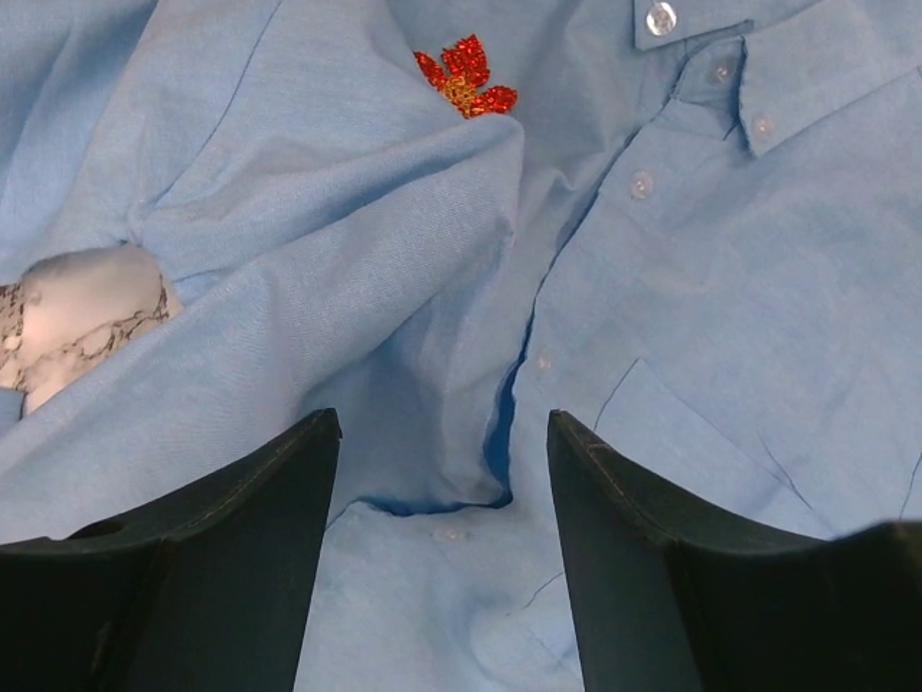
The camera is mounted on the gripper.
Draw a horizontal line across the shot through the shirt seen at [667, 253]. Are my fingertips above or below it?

below

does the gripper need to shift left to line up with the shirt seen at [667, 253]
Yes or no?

no

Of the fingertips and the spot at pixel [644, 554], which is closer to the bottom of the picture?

the spot at pixel [644, 554]

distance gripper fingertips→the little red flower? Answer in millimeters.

150 mm

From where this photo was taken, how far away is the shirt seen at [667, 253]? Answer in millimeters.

226 mm

